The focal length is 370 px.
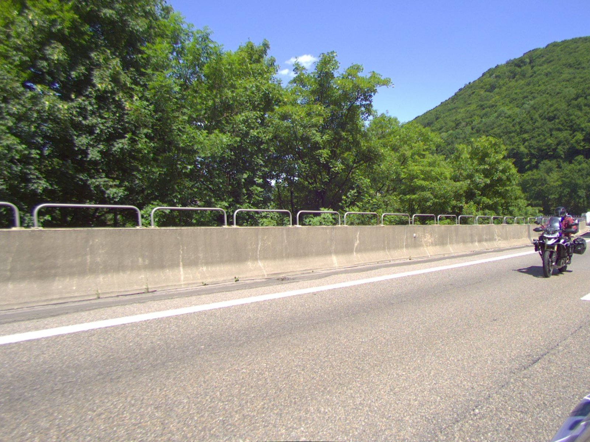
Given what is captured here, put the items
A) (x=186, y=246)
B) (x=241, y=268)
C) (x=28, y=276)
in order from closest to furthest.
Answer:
1. (x=28, y=276)
2. (x=186, y=246)
3. (x=241, y=268)

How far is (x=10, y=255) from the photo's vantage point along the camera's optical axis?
585 cm

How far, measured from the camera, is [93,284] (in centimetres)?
647

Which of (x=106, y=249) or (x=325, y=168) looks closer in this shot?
(x=106, y=249)

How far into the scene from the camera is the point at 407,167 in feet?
86.4

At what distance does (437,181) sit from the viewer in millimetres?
31079

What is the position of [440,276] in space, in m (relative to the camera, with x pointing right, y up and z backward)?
(3.69, -1.35, -9.20)

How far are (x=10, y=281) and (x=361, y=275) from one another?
7.05m

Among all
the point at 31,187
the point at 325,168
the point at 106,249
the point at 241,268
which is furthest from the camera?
the point at 325,168

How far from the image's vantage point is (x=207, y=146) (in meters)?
12.6

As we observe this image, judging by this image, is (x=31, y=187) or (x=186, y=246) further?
(x=31, y=187)

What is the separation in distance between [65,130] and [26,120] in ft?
2.96

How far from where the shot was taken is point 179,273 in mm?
7509

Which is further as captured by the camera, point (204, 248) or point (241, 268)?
point (241, 268)

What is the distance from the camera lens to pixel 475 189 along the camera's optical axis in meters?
31.4

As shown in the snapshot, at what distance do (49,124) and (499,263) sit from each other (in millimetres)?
13804

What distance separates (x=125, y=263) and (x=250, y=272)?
8.90 ft

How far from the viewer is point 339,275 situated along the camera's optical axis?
916 centimetres

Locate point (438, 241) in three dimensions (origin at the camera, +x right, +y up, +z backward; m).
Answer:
(5.66, -0.79, -14.35)

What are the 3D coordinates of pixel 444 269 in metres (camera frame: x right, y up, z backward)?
(4.28, -1.33, -10.41)

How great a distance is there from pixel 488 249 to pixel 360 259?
8.78 metres

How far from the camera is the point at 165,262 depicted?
7.40m

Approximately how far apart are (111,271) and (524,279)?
29.5 feet
